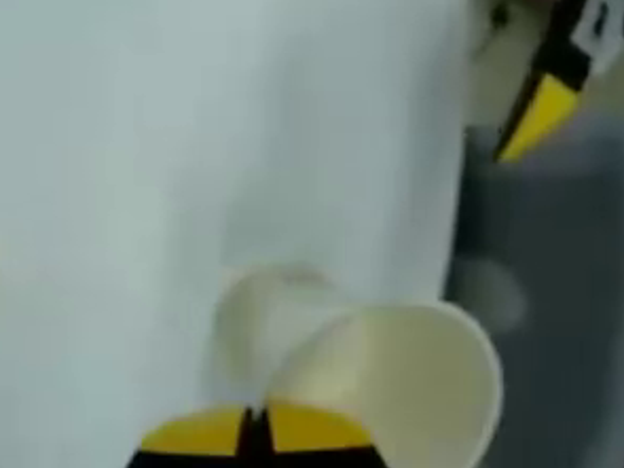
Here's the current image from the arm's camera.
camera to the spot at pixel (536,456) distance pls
around 32.4 centimeters
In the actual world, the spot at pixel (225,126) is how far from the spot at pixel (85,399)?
around 23.8 centimeters
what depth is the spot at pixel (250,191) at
around 32.6 centimeters
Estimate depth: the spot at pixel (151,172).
around 30.9 centimeters
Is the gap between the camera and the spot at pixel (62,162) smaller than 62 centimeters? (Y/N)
Y
